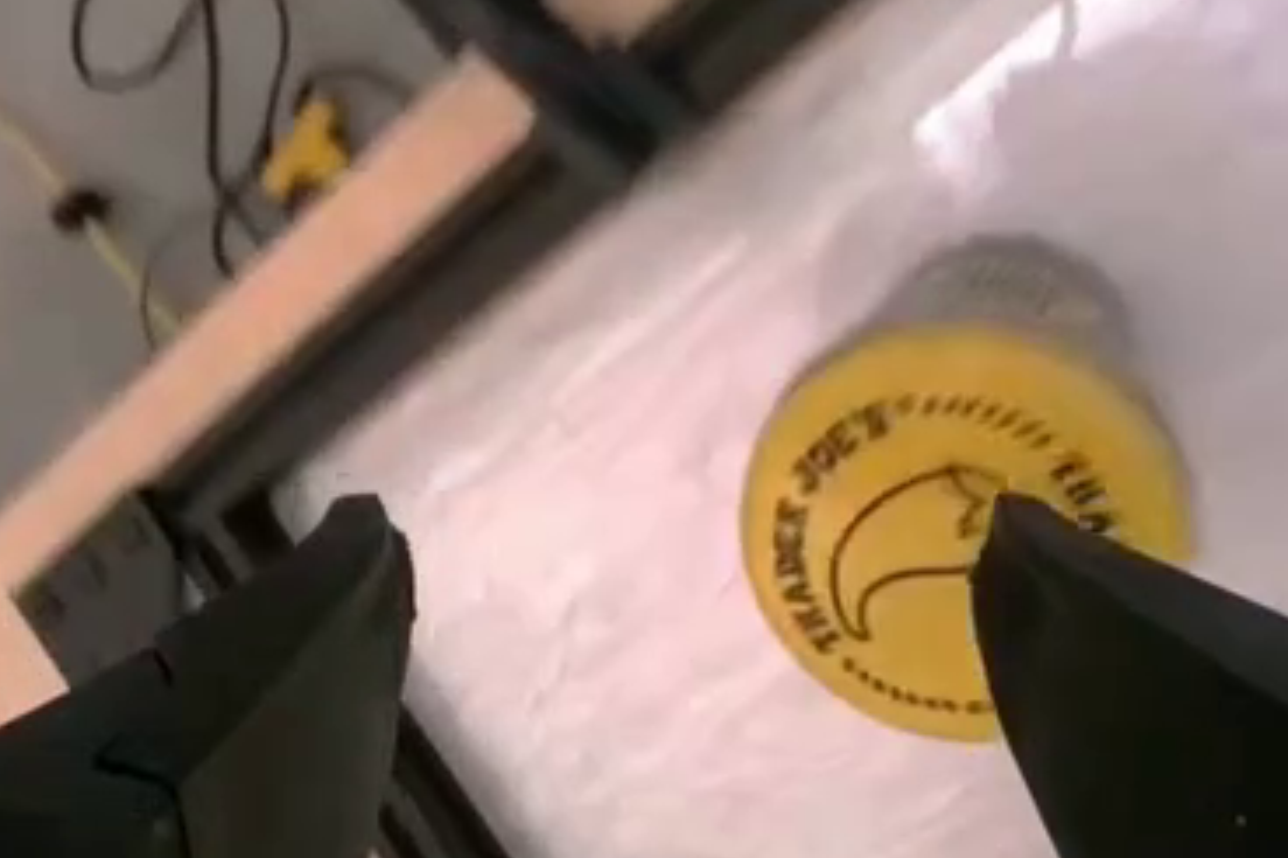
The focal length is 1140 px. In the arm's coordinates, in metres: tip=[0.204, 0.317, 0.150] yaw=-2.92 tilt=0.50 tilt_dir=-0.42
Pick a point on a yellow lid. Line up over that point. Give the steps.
Yellow lid: pixel (943, 418)
Where the gripper would land: (752, 517)
Offset right in the picture ≈ 0.021 m
Offset up in the picture ≈ 0.013 m
Picture right, in the arm's axes = (cos(yaw), sin(yaw)) = (cos(-2.92), sin(-2.92)) = (-0.976, -0.220)
Picture up, in the arm's axes = (-sin(yaw), cos(yaw)) = (0.220, -0.976)
Move = offset right * picture right + offset up * picture up = 0.021 * (-0.976, -0.220) + 0.013 * (0.220, -0.976) = (-0.018, -0.017) m
Goal = tip + move = (0.204, 0.317) + (-0.018, -0.017) = (0.186, 0.300) m
Distance to move = sqrt((-0.018)^2 + (-0.017)^2) = 0.025 m
Lined up before the move (within 0.02 m)? 0.025 >= 0.02, so no
